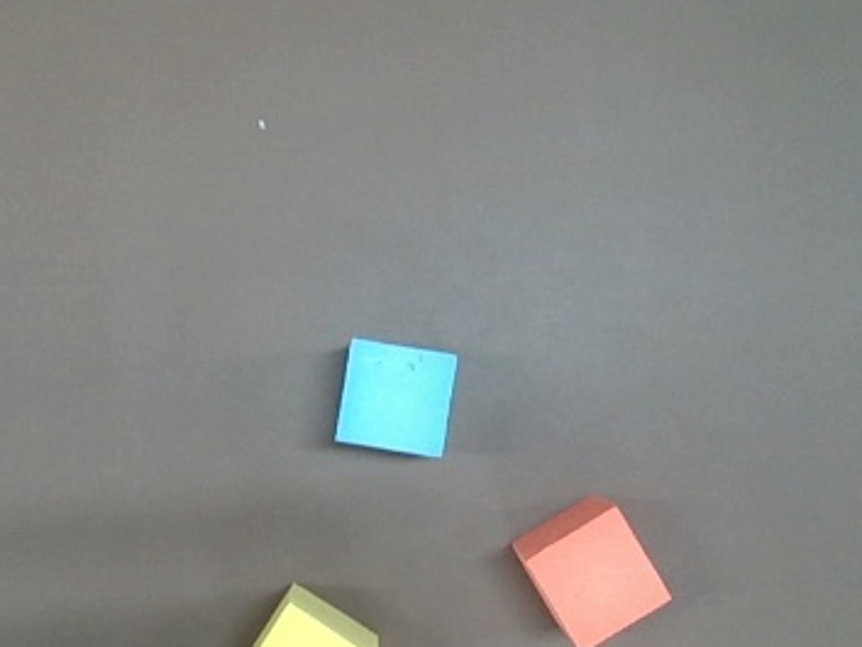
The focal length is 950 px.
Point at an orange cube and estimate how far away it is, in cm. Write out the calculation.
Position in the image: (594, 574)
Opposite edges: (558, 516), (625, 627)
Span in the image = sqrt((625 - 558)^2 + (627 - 516)^2) = 130 px
True span ≈ 7.3 cm
Distance = focal length * true span / span in the image = 950 * 7.3 / 130 = 53.3 cm
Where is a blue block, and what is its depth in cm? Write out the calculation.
Position in the image: (399, 389)
Opposite edges: (342, 389), (451, 407)
Span in the image = sqrt((451 - 342)^2 + (407 - 389)^2) = 110 px
True span ≈ 6.2 cm
Distance = focal length * true span / span in the image = 950 * 6.2 / 110 = 53.5 cm
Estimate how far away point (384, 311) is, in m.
0.590
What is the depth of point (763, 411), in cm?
58.7
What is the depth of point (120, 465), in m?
0.595
